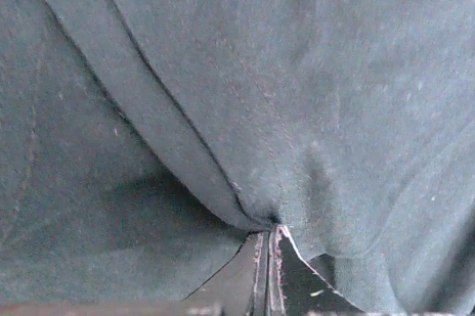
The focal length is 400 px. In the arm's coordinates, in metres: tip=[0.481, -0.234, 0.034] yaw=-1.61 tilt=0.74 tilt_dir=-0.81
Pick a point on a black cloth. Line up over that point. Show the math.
Black cloth: at (270, 214)
Where the gripper would land: (260, 228)
Error right in the image ≈ 0.001 m
Error up in the image ≈ 0.008 m
Image right, in the arm's axes = (cos(yaw), sin(yaw)) = (cos(-1.61), sin(-1.61)) = (-0.039, -0.999)
Image up, in the arm's axes = (-sin(yaw), cos(yaw)) = (0.999, -0.039)
Move = error right · image right + error up · image up = 0.001 · (-0.039, -0.999) + 0.008 · (0.999, -0.039) = (0.008, -0.001) m
Target = tip + move = (0.481, -0.234) + (0.008, -0.001) = (0.489, -0.235) m
Length of the move = √(0.008² + (-0.001)²) = 0.008 m
Lined up before moving (within 0.02 m)? 0.008 < 0.02, so yes
